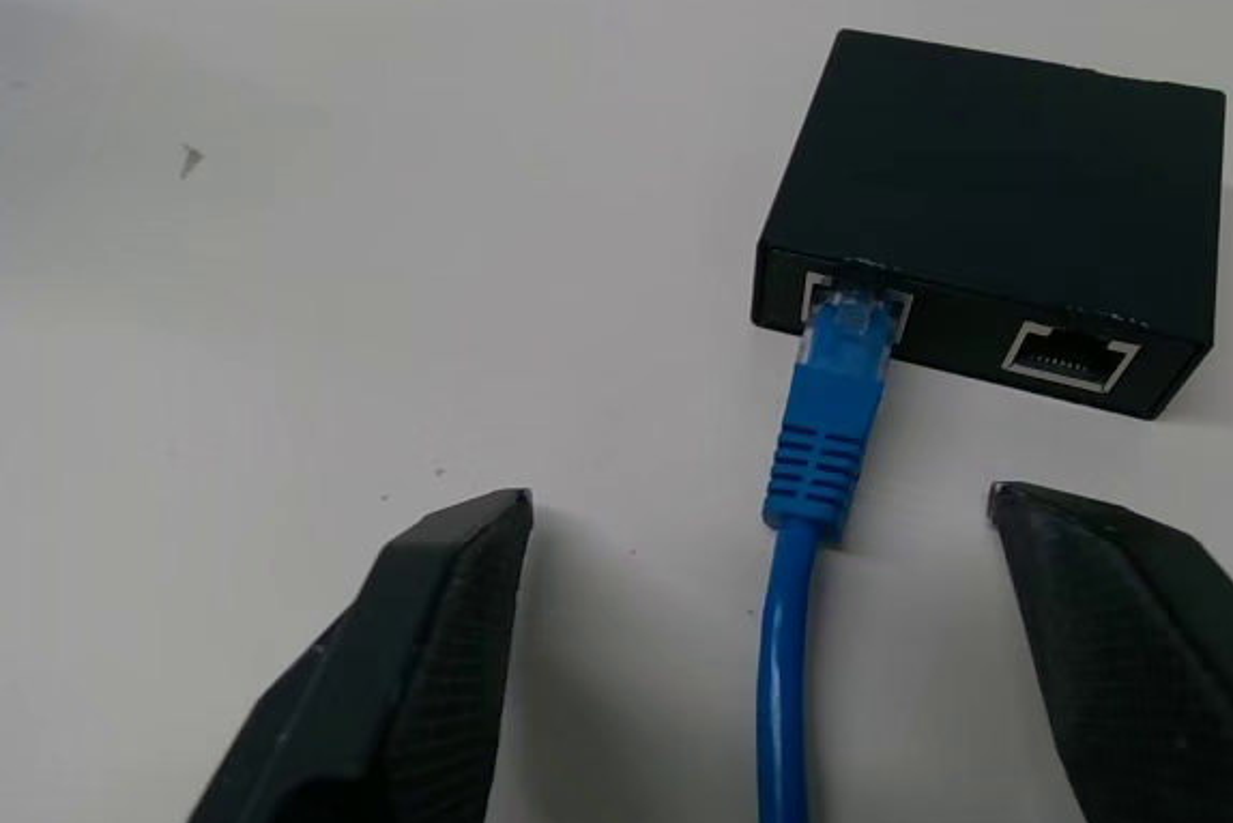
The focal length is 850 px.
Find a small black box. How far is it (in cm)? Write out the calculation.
Pixel: (980, 157)
Edge pixels: (782, 186), (1216, 260)
Apparent size = sqrt((1216 - 782)**2 + (260 - 186)**2) = 440 px
Physical size ~ 5.5 cm
Depth = focal length * physical size / apparent size = 850 * 5.5 / 440 = 10.6 cm
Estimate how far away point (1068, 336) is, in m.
0.11
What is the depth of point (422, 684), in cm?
6.4
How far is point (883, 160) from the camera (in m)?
0.11
